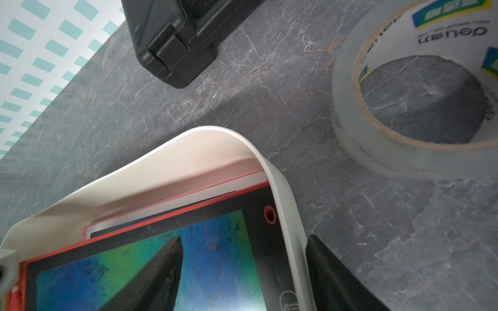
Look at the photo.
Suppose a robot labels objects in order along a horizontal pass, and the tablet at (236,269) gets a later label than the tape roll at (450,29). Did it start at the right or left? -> right
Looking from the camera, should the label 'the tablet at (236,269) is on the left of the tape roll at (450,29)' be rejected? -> no
